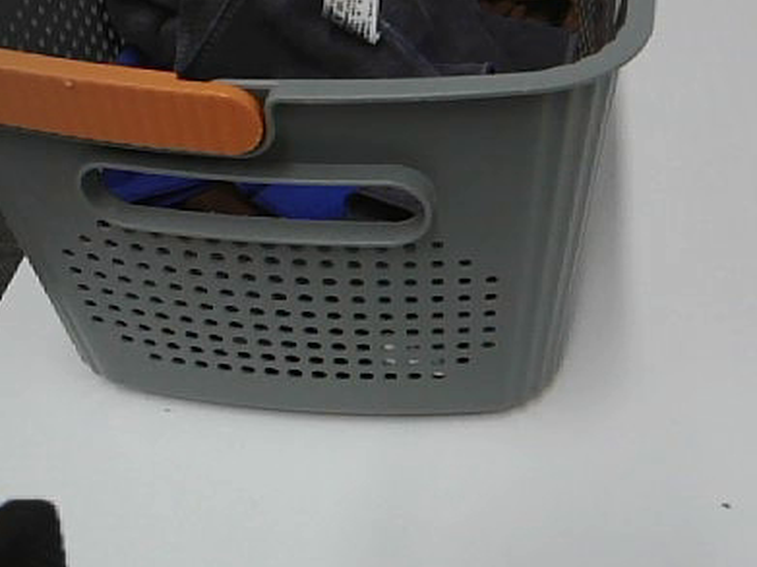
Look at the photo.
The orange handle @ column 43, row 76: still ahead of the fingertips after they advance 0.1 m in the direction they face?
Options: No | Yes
Yes

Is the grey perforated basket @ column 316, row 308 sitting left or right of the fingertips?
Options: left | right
left

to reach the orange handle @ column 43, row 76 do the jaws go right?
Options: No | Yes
No

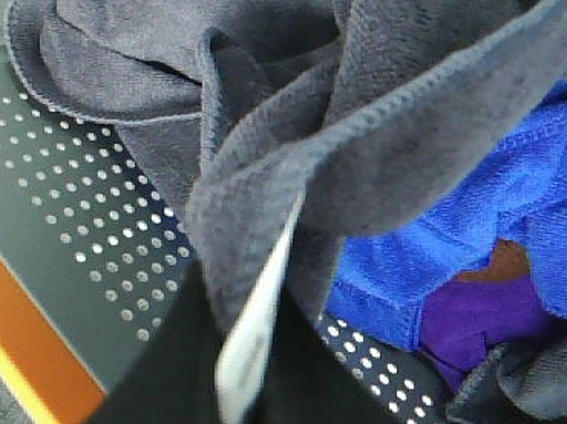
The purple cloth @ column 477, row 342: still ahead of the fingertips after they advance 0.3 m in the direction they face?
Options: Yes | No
No

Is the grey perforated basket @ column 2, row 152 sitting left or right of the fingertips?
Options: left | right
left

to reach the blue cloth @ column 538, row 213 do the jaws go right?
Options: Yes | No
Yes

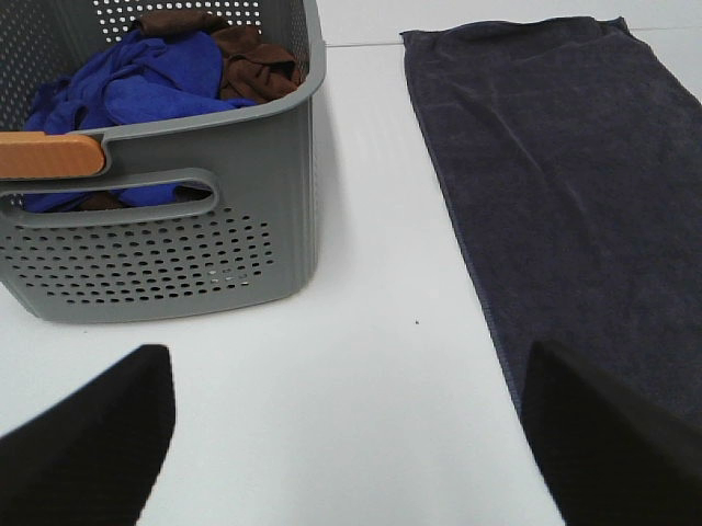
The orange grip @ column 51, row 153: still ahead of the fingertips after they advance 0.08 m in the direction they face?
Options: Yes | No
Yes

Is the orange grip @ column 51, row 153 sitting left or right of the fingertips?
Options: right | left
left

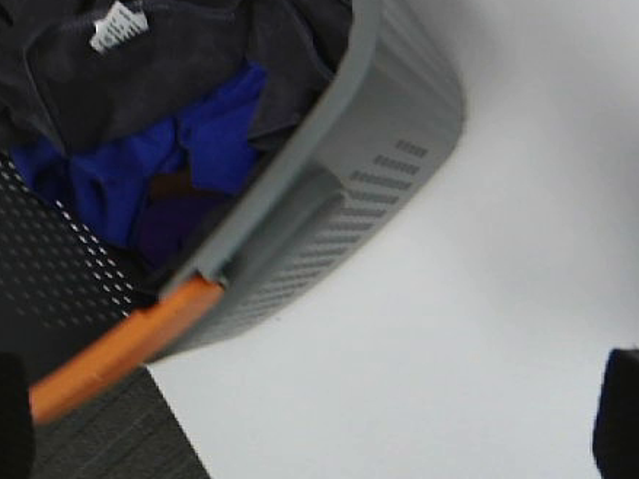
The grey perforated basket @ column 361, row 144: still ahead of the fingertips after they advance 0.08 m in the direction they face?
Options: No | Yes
Yes

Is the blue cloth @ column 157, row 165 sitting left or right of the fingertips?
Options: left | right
left

